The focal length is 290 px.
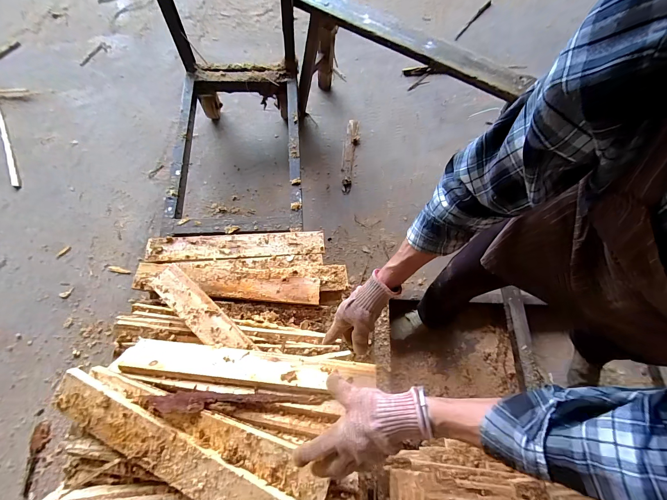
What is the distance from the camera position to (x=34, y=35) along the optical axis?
1527 mm

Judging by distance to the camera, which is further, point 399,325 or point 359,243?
point 359,243

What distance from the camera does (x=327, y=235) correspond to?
3.720 feet

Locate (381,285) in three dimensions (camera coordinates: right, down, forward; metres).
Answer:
(0.076, 0.056, 0.460)

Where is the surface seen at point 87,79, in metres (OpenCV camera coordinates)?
(-1.213, -0.838, 1.432)

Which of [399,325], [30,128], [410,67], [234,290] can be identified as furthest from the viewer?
[410,67]

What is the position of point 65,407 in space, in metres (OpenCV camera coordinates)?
(-0.486, 0.286, 0.527)

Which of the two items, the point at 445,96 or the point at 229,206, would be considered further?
the point at 445,96

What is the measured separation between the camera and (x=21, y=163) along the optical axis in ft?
3.92

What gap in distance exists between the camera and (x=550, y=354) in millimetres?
1025

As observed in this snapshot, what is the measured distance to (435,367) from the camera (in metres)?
0.97

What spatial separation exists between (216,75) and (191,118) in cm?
21.2

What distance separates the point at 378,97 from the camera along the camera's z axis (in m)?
1.53

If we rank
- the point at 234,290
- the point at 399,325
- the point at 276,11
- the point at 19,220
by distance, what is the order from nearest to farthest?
the point at 234,290 < the point at 399,325 < the point at 19,220 < the point at 276,11

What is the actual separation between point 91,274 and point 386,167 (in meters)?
1.21

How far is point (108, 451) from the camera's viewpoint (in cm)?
51.1

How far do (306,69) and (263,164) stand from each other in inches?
17.69

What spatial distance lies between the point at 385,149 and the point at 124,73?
1358mm

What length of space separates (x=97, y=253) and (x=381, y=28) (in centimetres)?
127.3

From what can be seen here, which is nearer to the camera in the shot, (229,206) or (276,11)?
(229,206)

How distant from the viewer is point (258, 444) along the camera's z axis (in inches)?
19.12

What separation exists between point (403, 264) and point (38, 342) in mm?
1188

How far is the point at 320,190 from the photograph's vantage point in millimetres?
1229
